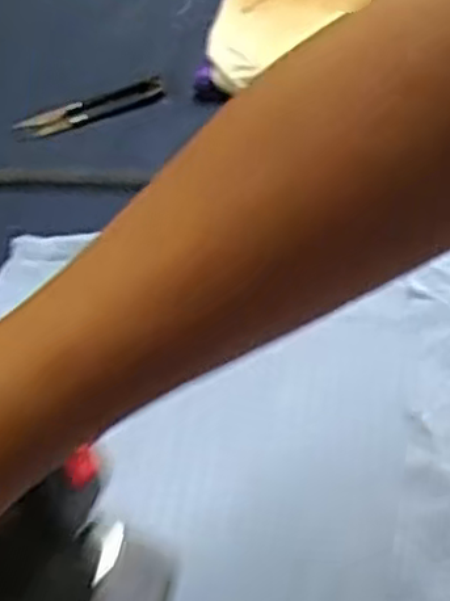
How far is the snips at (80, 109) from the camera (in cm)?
59.3
